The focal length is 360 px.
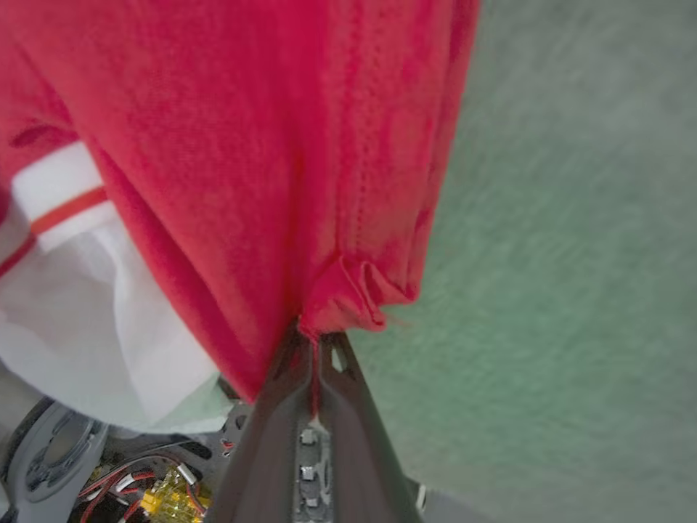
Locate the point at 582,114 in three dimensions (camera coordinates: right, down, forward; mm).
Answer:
(42, -26, 68)

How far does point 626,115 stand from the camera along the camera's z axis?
0.221 ft

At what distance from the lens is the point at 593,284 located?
0.279 feet

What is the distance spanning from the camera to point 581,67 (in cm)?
6.6

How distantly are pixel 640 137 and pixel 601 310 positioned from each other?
0.126 feet

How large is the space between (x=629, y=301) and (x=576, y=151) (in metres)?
0.037

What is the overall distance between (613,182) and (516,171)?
0.66 inches

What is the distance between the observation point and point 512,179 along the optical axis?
80mm

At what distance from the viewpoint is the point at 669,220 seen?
0.245 ft

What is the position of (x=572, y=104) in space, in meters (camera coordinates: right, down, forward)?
(0.040, -0.028, 0.068)

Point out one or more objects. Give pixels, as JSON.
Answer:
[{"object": "garment", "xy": [253, 146]}]

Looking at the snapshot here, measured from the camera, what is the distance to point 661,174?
7.0 centimetres

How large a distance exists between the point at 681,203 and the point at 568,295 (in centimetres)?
2.7

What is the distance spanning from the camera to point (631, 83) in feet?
0.215

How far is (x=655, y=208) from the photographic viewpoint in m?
0.074
